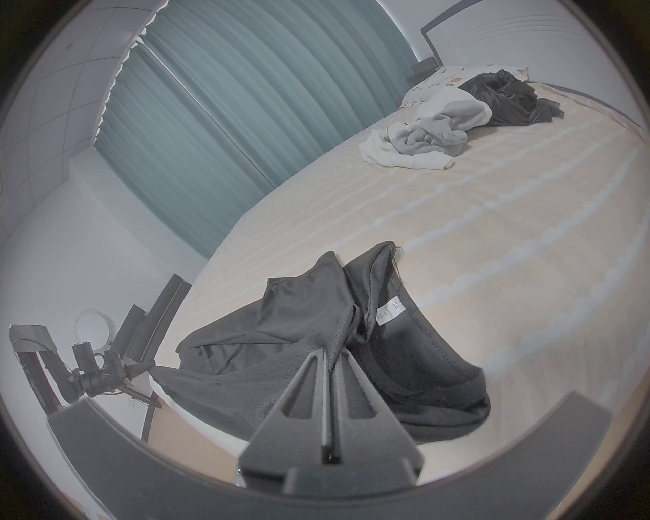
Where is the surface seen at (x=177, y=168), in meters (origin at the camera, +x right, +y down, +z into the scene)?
(-1.580, -0.980, 1.409)

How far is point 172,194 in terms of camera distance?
1.604 m

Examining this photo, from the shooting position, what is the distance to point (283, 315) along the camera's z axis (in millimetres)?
240

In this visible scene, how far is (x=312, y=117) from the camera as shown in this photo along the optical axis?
1.221 metres

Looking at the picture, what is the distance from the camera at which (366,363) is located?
0.139m

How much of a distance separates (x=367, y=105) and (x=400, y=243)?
158.1 cm

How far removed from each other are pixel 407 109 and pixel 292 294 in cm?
113.7

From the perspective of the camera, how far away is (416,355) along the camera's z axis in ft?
0.403

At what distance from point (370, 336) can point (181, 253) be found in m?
2.836

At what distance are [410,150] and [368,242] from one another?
230mm

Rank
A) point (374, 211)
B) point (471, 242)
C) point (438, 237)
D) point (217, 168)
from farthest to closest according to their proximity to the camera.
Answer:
point (217, 168) → point (374, 211) → point (438, 237) → point (471, 242)

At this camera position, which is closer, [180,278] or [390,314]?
[390,314]

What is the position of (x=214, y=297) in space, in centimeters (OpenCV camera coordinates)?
(-38.8, 13.1, 55.0)

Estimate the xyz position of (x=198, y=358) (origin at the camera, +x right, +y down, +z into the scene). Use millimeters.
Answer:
(-273, 212, 299)

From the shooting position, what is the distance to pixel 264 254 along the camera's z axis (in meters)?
0.493

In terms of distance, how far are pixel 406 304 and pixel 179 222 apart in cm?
270.7

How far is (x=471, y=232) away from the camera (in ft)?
0.526

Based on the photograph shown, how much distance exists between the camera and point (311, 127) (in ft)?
4.175

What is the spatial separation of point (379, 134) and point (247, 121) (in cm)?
148.3

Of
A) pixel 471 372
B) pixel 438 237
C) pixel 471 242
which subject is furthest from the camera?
pixel 438 237

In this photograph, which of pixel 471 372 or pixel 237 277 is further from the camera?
pixel 237 277

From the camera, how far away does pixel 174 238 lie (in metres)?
2.027

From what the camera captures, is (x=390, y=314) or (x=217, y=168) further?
(x=217, y=168)
